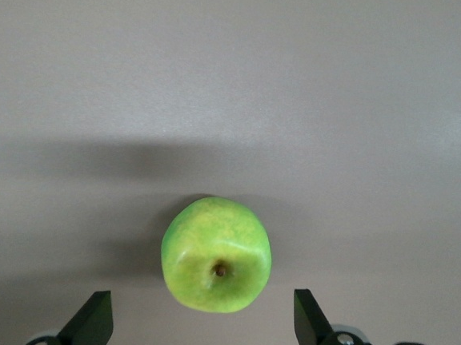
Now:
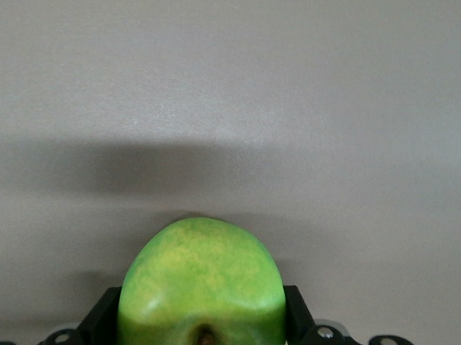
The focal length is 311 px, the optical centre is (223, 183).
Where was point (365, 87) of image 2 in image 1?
[328, 101]
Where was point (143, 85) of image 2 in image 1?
[168, 102]
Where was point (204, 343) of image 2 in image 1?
[220, 270]
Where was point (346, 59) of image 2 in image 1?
[313, 81]
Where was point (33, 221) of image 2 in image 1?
[90, 201]
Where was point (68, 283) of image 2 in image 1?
[115, 245]
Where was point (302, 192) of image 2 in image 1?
[282, 178]
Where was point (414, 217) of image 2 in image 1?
[365, 196]
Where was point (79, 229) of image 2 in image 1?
[123, 206]
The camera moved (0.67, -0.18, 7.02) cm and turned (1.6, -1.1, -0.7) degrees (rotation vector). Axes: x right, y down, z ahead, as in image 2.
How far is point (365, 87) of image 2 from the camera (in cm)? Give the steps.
Match in image 1: (328, 101)
Lens distortion: small
Without the rotation = (328, 101) rotated by (-1.6, 1.1, 0.7) degrees = (335, 111)
Disparity in x = 335 - 365 = -30 px
Pixels from centre = 335 - 223 = 112 px
Depth = (focal length * move right - pixels from centre * move ahead) / disparity = (311 * 0.67 - 112 * 7.02) / (-30) = (208.37 - 786.24) / (-30) = -577.87 / (-30) = 19.3 cm
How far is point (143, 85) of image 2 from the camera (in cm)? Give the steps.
Match in image 1: (168, 102)
Lens distortion: small
Without the rotation = (168, 102) rotated by (-1.6, 1.1, 0.7) degrees = (175, 111)
Disparity in x = 175 - 143 = 32 px
Pixels from centre = 175 - 223 = -48 px
Depth = (focal length * move right - pixels from centre * move ahead) / disparity = (311 * 0.67 - (-48) * 7.02) / 32 = (208.37 - (-336.96)) / 32 = 545.33 / 32 = 17.0 cm
